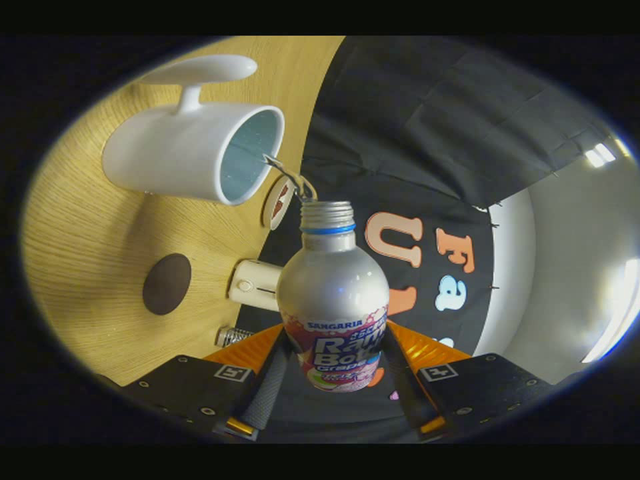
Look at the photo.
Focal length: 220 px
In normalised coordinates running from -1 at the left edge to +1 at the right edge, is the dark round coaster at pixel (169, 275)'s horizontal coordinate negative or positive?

negative

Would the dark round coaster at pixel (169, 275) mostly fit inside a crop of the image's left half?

yes

